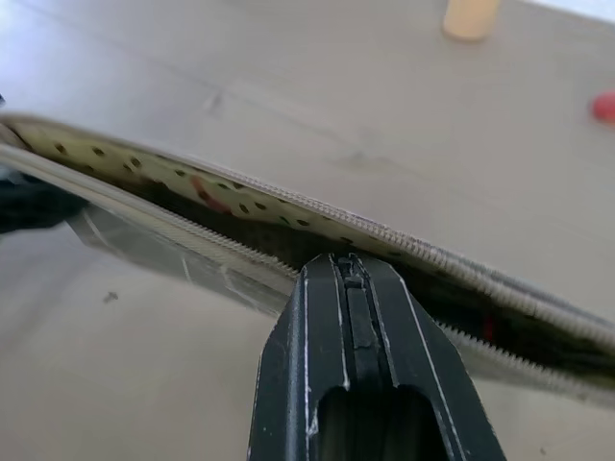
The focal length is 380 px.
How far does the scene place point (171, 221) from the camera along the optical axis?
10.0 centimetres

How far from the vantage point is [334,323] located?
65 millimetres

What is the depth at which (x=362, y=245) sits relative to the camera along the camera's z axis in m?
0.091

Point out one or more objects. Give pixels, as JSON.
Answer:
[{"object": "small red trace", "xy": [489, 327]}]

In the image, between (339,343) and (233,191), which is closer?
(339,343)

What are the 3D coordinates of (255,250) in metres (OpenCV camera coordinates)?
(-0.012, 0.005, 0.099)

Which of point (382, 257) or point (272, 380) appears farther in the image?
point (382, 257)

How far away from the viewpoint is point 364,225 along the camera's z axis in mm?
90

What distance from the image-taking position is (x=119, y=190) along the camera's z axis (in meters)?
0.106

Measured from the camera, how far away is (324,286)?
0.242ft

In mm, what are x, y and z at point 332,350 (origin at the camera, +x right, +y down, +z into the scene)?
(5, 19, 61)

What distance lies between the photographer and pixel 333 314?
66 mm

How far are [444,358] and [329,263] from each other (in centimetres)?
3.1

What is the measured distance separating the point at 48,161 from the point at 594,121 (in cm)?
45.7

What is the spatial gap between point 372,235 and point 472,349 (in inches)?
1.26

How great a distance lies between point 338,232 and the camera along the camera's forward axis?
93mm

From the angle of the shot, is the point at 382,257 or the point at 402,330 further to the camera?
the point at 382,257
